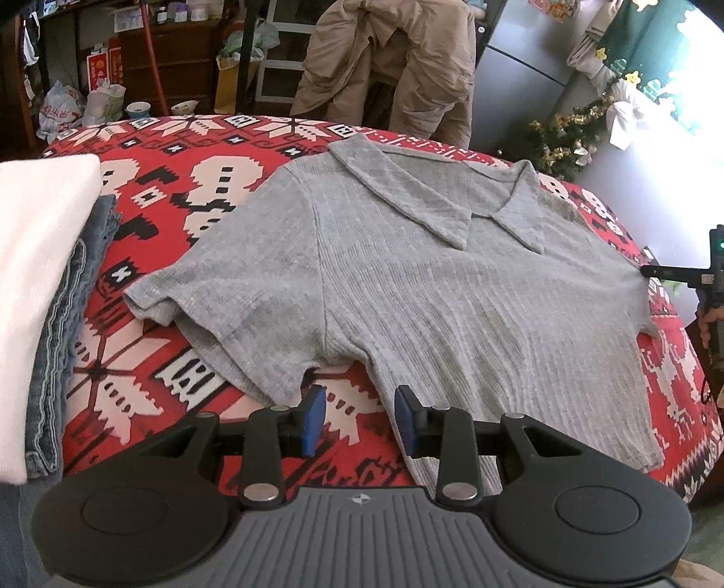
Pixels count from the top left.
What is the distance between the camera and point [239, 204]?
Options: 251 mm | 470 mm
251 mm
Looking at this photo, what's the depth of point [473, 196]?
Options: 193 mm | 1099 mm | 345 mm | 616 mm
345 mm
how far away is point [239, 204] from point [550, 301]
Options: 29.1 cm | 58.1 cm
29.1 cm
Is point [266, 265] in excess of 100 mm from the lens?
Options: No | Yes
Yes
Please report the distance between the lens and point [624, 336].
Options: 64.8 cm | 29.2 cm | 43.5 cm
29.2 cm
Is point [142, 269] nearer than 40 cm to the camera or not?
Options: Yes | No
Yes
